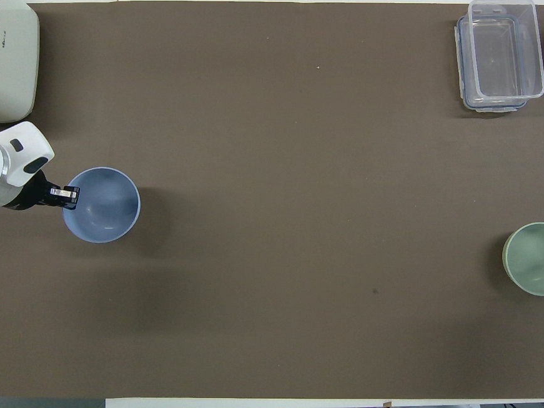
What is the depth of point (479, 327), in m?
0.821
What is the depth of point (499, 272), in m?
0.834
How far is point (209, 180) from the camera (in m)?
0.857
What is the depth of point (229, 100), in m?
0.881
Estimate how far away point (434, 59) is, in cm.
88.6
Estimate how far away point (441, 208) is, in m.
0.850
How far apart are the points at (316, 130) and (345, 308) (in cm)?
36.0
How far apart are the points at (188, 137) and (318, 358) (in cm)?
50.5
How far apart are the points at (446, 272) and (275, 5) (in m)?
0.645
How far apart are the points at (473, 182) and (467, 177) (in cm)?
1.6
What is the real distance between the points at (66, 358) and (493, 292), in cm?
83.2
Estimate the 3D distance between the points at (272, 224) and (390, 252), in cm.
24.0
